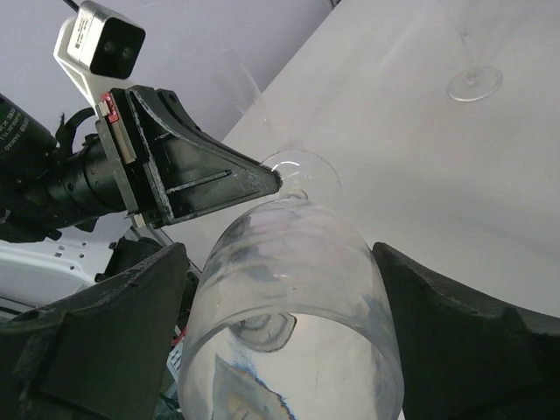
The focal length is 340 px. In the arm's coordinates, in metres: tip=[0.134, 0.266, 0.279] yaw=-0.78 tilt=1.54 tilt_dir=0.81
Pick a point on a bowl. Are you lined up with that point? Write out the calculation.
Bowl: at (297, 306)
Going straight down, the gripper lands at: (419, 366)
Gap right in the image ≈ 0.031 m (measured parallel to the ground, though from here the point appears left of the landing spot)
Gap up in the image ≈ -0.045 m (measured parallel to the ground, though from here the point appears above the landing spot)
Image right, in the arm's axes = (cos(yaw), sin(yaw)) = (cos(-0.78), sin(-0.78)) = (0.711, -0.703)
Image up, in the arm's axes = (-sin(yaw), cos(yaw)) = (0.703, 0.711)
Move = gap right · image right + gap up · image up = 0.031 · (0.711, -0.703) + (-0.045) · (0.703, 0.711) = (-0.010, -0.054) m
New position = tip + move = (0.134, 0.266) + (-0.010, -0.054) = (0.124, 0.212) m
Distance to move = √((-0.010)² + (-0.054)²) = 0.055 m
Lined up (within 0.02 m)? 0.055 ≥ 0.02, so no
